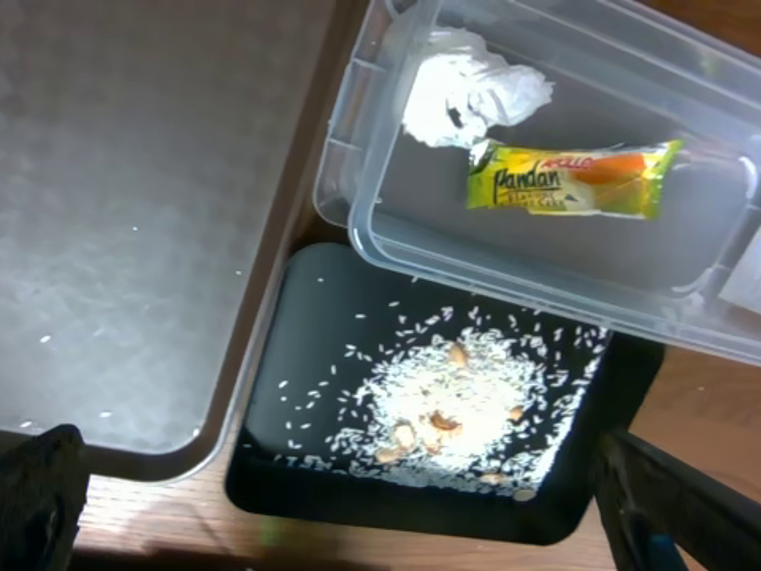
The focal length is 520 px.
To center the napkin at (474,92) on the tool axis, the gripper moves 7.1 cm to the right and 5.1 cm up.
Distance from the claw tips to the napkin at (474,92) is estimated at 22.8 cm.
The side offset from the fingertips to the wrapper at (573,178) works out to 14.6 cm to the right.
